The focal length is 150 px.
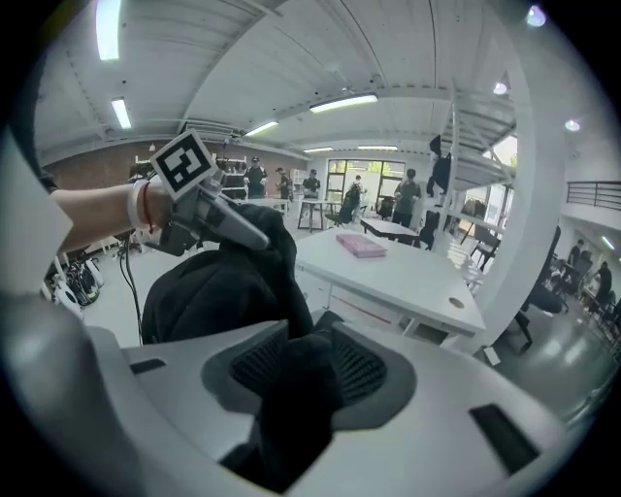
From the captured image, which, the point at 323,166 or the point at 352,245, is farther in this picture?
the point at 323,166

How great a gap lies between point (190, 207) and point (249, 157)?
536.3 cm

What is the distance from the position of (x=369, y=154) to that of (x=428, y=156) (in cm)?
212.6

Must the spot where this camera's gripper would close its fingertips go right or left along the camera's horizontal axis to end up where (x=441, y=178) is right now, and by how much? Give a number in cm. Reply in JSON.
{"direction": "right", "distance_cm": 84.8}

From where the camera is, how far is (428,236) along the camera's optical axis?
896 millimetres

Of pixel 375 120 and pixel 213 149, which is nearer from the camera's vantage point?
pixel 375 120

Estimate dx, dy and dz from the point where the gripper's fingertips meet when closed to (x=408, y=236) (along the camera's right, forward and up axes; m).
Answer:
(1.097, 1.414, 0.216)

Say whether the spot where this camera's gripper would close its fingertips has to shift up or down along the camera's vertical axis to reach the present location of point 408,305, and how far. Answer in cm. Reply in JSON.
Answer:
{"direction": "down", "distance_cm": 10.5}

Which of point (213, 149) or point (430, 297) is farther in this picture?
point (213, 149)

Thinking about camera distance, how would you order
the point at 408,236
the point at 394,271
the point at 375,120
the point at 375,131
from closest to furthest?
the point at 394,271 < the point at 408,236 < the point at 375,120 < the point at 375,131

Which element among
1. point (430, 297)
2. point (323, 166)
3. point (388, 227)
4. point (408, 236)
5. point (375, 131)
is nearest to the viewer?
point (430, 297)

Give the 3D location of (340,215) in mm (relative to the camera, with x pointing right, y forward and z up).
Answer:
(621, 3378, 815)

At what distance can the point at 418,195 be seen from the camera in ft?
8.95

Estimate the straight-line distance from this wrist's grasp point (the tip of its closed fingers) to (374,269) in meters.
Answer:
0.49

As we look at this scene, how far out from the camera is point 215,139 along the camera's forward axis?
125.23 inches

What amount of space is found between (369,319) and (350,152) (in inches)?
226.69

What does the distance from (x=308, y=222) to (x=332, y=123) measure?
285.9 cm

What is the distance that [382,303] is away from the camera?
0.41 metres

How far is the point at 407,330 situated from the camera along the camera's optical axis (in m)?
0.91

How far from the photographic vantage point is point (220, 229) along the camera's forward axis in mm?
175

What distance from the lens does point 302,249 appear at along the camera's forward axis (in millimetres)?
669

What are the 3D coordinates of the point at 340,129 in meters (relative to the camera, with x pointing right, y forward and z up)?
(0.741, 3.411, 3.419)

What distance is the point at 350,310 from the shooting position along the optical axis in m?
1.45

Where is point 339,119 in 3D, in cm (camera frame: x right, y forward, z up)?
(62.3, 287.7, 322.7)

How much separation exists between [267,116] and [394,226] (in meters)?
3.83

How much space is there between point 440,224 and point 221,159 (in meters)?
4.81

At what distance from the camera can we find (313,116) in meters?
2.85
